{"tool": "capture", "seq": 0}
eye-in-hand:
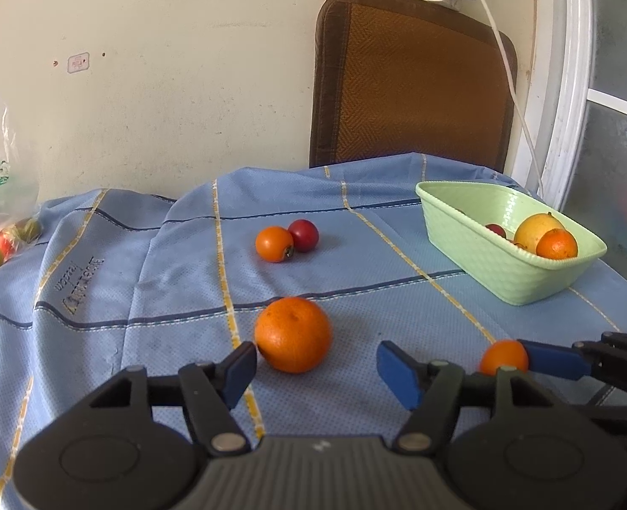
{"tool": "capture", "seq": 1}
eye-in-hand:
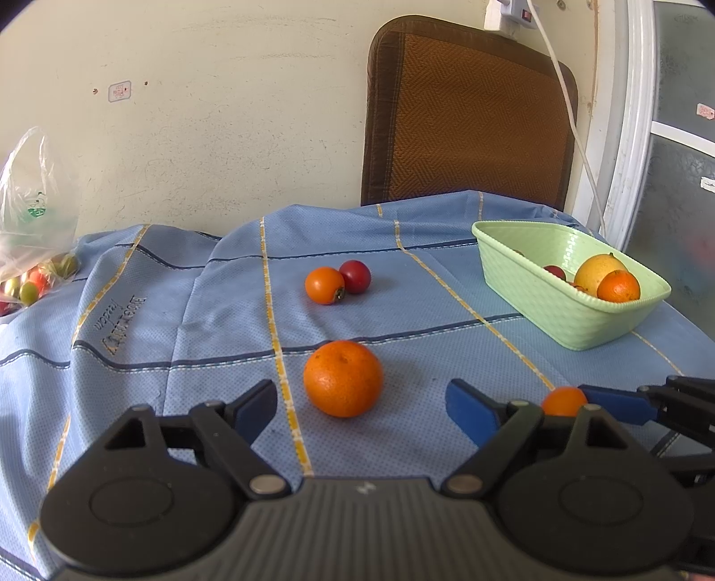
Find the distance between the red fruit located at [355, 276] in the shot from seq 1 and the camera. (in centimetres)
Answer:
Its depth is about 26.3cm.
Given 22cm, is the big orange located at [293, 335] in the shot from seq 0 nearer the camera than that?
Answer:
yes
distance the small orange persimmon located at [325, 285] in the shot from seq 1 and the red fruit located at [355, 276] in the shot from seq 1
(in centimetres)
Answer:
Close to 3.1cm.
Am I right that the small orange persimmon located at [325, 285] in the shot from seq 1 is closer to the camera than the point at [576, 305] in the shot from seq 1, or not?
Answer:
no
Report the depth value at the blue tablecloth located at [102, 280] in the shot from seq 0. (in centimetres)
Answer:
21.6cm.
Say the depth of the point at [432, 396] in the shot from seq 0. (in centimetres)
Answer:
About 7.5cm.
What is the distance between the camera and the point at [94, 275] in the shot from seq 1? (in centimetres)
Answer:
About 22.2cm.
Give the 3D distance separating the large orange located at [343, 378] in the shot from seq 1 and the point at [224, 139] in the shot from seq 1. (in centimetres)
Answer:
They're about 34.0cm apart.
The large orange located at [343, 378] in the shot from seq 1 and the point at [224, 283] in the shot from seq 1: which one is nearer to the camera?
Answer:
The large orange located at [343, 378] in the shot from seq 1.
